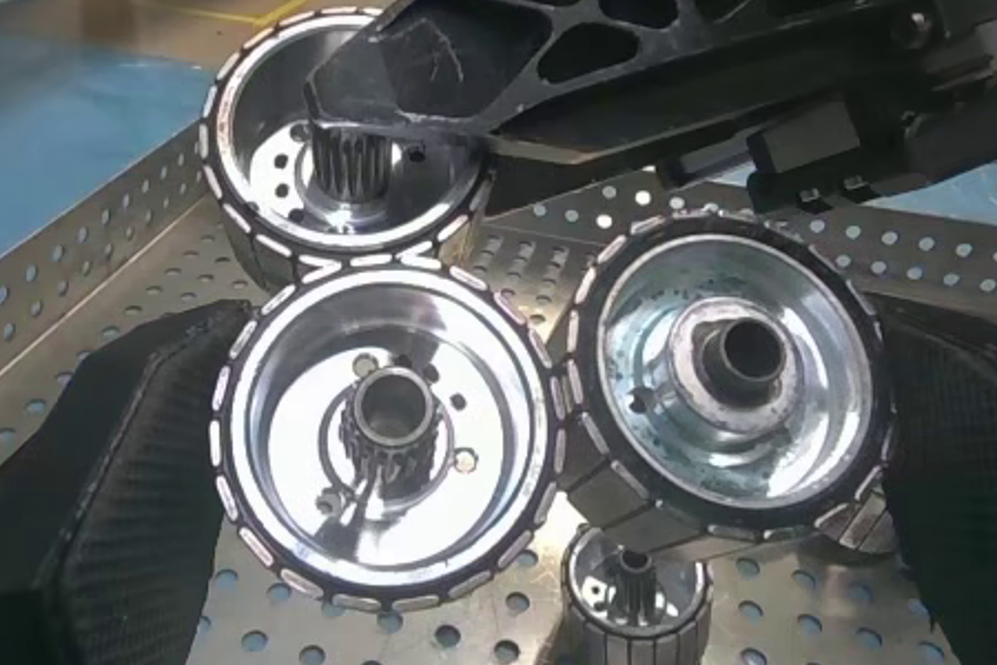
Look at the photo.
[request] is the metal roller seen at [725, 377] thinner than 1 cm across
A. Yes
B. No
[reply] B
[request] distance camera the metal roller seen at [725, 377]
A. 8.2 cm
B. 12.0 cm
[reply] A
